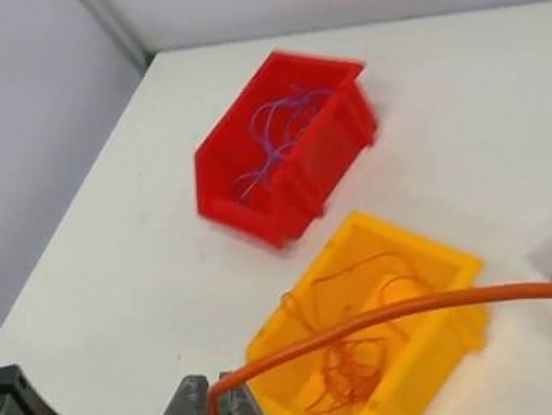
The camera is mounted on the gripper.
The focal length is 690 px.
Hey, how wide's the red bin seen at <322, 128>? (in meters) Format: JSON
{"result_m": 0.188}
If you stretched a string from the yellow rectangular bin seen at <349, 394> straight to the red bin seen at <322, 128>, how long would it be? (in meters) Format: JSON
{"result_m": 0.238}
